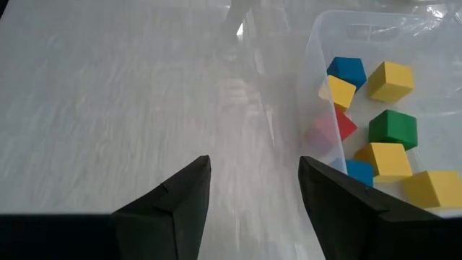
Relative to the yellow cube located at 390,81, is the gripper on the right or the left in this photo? left
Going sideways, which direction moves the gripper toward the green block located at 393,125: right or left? right
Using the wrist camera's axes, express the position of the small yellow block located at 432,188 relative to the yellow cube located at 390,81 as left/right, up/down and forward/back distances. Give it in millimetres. 2 right, 99 down and 47 back
